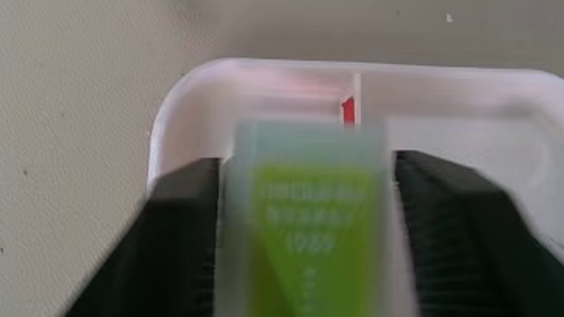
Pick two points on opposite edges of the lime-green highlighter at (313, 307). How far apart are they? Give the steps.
True span: about 1.8 cm
Opposite edges: (246, 307), (372, 307)
Span in the image = 372 - 246 = 126 px
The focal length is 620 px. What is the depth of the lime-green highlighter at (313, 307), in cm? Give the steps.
Depth = focal length * true span / span in the image = 620 * 1.8 / 126 = 8.9 cm
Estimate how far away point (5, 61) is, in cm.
12.7
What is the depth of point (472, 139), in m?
0.12
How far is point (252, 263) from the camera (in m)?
0.09
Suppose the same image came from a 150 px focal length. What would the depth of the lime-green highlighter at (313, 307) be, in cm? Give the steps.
Depth = focal length * true span / span in the image = 150 * 1.8 / 126 = 2.1 cm
